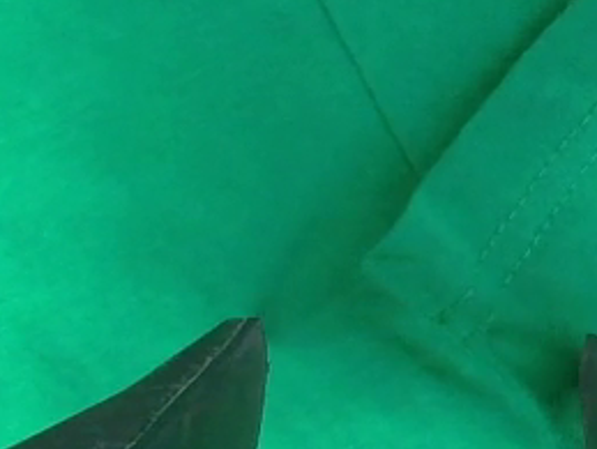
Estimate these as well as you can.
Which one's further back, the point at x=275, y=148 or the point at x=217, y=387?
the point at x=275, y=148
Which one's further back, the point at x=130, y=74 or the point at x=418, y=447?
the point at x=418, y=447
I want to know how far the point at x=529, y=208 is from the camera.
14.8 centimeters
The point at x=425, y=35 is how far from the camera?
13.9 centimeters
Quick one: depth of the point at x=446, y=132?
14.4 centimeters
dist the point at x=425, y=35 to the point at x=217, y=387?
6.2 centimeters
